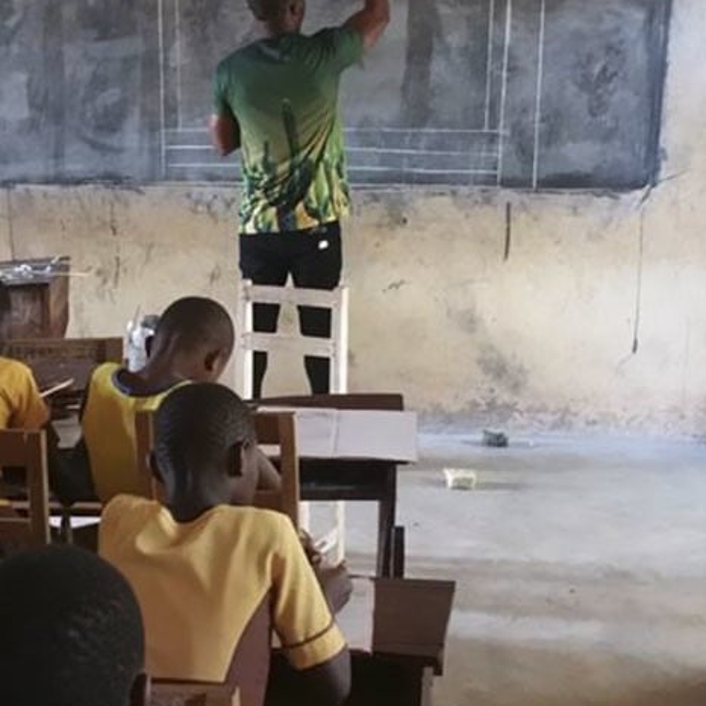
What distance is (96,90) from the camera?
5.03 m

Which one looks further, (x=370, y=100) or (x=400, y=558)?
(x=370, y=100)

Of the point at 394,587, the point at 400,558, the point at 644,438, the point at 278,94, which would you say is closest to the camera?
the point at 394,587

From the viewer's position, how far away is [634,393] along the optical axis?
510 cm

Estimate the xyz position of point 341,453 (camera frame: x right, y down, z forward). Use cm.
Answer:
(-2, 21, 281)

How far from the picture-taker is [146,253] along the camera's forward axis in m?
5.16

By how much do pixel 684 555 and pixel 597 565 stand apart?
276 millimetres

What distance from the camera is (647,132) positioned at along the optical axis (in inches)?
192

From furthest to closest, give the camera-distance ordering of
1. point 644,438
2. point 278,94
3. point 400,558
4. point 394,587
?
point 644,438 > point 278,94 > point 400,558 > point 394,587

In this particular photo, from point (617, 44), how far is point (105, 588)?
403cm

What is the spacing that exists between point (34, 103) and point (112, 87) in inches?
12.6

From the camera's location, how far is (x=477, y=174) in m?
4.96

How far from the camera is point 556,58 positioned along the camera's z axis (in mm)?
4835

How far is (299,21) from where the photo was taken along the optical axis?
14.3ft

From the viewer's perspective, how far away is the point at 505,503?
4424 millimetres

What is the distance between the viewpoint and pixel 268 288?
3.78 m

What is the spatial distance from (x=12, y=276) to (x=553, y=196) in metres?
1.97

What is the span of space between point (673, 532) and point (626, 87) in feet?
5.32

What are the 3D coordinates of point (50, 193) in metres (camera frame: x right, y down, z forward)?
(-1.16, -0.61, 5.14)

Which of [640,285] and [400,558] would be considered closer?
[400,558]

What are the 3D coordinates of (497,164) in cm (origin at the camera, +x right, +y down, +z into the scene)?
(53, -69, 495)

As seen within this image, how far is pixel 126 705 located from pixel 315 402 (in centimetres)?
198
